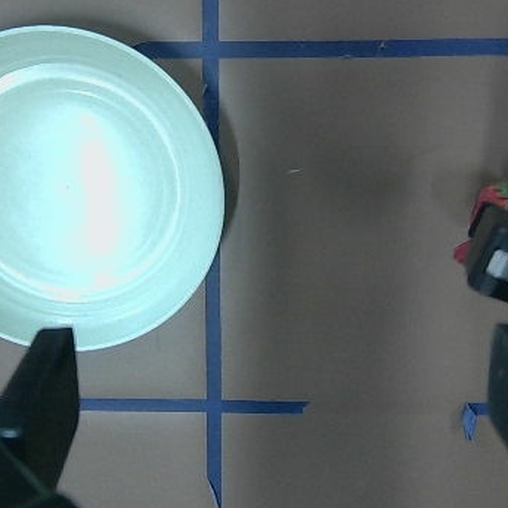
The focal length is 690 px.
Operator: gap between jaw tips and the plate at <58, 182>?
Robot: approx. 289 mm
